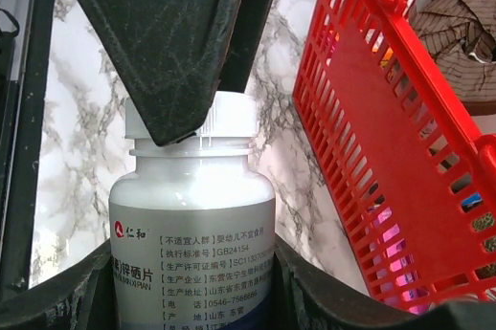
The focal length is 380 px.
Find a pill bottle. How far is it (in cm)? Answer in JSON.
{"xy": [193, 213], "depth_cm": 9.4}
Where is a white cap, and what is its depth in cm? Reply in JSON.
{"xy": [232, 116], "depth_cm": 10.3}
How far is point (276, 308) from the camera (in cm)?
11.5
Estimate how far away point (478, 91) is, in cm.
27.7
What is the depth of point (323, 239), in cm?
45.6
